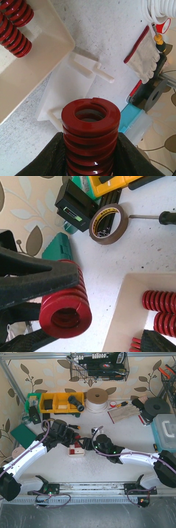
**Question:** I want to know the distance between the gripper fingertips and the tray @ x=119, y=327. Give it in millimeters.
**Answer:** 154 millimeters

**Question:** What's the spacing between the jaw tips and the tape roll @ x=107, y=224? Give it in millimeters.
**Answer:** 391 millimeters

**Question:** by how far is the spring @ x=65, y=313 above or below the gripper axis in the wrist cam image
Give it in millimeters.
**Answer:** up 6 millimeters

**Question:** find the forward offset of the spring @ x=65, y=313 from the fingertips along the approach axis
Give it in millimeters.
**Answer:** 16 millimeters

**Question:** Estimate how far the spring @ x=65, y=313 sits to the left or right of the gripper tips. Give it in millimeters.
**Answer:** left 11 millimeters

